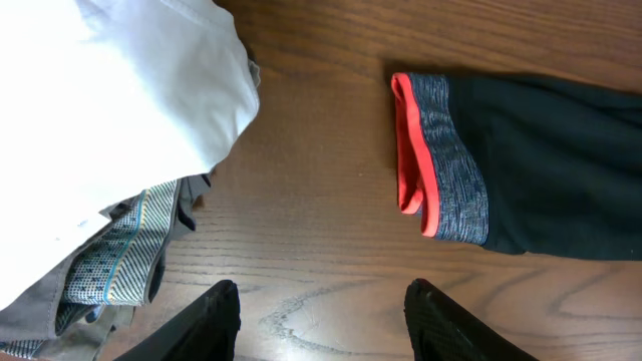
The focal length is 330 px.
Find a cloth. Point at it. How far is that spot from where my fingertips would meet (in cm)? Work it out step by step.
Where the fingertips would meet: at (320, 296), depth ≈ 9.5 cm
Cloth: at (540, 133), depth ≈ 33.5 cm
Ahead = object depth − fingertip depth = 33.5 − 9.5 = 24.0 cm
Right of the fingertips ≈ 22.6 cm
Down from the fingertips ≈ -8.3 cm
Total distance = √(ahead² + right² + down²) = √(24.0² + 22.6² + (-8.3)²) = 34.0 cm
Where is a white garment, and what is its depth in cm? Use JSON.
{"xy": [130, 105], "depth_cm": 16.0}
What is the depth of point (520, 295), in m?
0.350
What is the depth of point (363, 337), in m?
0.311
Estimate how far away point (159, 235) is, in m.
0.215
